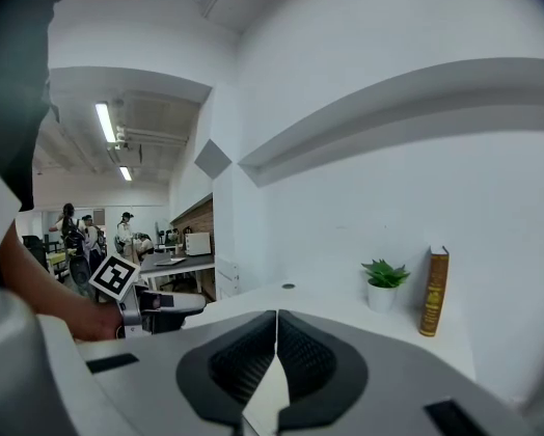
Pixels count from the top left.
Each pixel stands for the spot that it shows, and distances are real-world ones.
Query: How far do you reckon the spot at (x=166, y=174) is from the spot at (x=227, y=152)?
Result: Approx. 171.8 inches.
Query: Which of the spot at (x=298, y=225) and the spot at (x=227, y=152) is at the front, depth-wise?
Result: The spot at (x=298, y=225).
Query: How far away does the spot at (x=229, y=202) sit from the point where this was shot?
Result: Approx. 39.3 inches.
Query: In this picture, how far from the camera is the spot at (x=191, y=152)?
Result: Approx. 90.3 inches.
Query: Tell me if the spot at (x=275, y=252) is nearer to the camera than 90 inches.
Result: Yes.
Query: How far does the spot at (x=166, y=174) lie from the point of view of this shot?
Result: Approx. 163.3 inches.
Query: Between the spot at (x=191, y=152) and the spot at (x=275, y=252), how far is it?
Result: Approx. 89.8 inches.
Query: distance the spot at (x=298, y=225) and the spot at (x=360, y=182)
Result: Approx. 14.3 inches.
